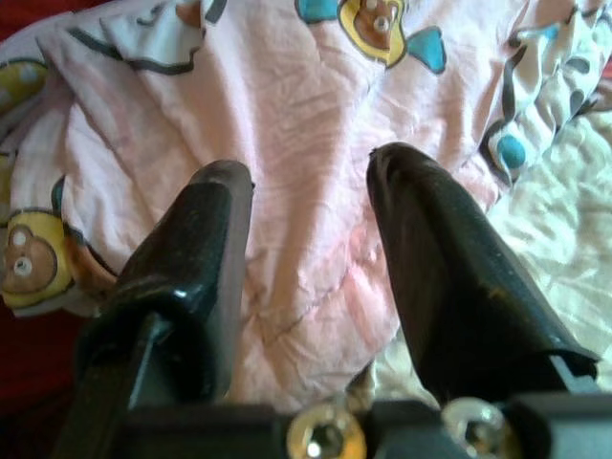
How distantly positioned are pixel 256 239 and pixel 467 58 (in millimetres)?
250

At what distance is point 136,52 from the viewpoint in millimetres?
295

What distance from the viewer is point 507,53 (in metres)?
0.350

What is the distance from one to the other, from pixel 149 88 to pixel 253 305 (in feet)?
0.608

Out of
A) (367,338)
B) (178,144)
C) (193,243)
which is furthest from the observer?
(178,144)

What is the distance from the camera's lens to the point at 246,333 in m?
0.253

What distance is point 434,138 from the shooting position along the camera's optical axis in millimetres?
308

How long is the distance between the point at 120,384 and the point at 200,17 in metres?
0.312

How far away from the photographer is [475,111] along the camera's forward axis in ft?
1.048

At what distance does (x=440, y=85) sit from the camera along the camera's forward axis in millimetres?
320

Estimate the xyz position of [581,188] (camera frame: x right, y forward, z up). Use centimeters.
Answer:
(25.1, 33.4, 3.4)

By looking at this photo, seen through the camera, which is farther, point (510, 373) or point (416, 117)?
point (416, 117)

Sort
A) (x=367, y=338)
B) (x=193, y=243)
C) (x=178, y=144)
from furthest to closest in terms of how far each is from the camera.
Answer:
1. (x=178, y=144)
2. (x=367, y=338)
3. (x=193, y=243)

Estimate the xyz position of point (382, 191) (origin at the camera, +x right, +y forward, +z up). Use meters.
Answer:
(0.019, 0.091, 0.008)

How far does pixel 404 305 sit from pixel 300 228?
176 millimetres

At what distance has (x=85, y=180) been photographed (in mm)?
278

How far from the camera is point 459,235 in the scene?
6.3 centimetres

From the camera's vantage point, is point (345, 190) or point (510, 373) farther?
point (345, 190)

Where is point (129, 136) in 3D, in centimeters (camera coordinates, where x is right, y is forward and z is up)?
(-13.3, 29.2, 7.0)

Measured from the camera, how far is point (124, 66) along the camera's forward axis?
297 mm

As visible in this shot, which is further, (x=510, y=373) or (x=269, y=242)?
(x=269, y=242)

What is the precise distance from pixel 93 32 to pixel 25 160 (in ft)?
0.381

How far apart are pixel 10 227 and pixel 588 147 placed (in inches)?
19.49
